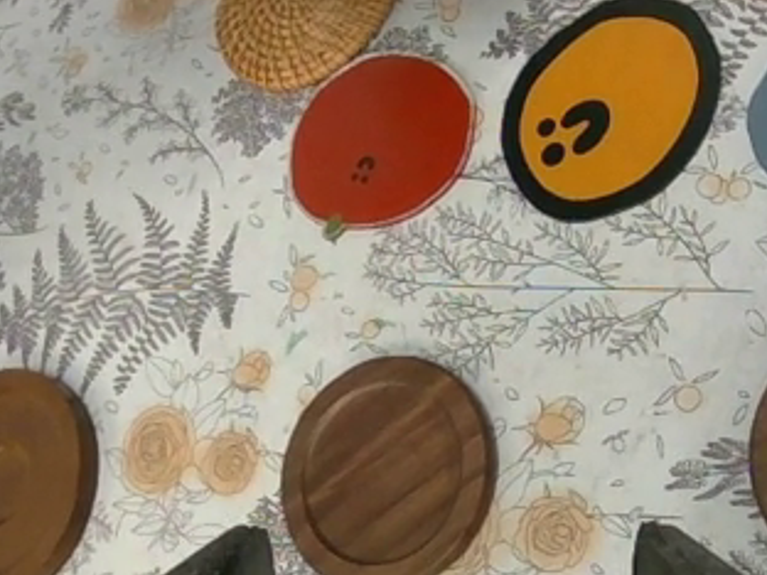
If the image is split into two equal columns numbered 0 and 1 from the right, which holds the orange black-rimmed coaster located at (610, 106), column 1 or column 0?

Column 0

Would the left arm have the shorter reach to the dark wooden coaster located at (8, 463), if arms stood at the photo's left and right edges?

Yes

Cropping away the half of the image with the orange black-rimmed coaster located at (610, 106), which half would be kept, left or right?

Left

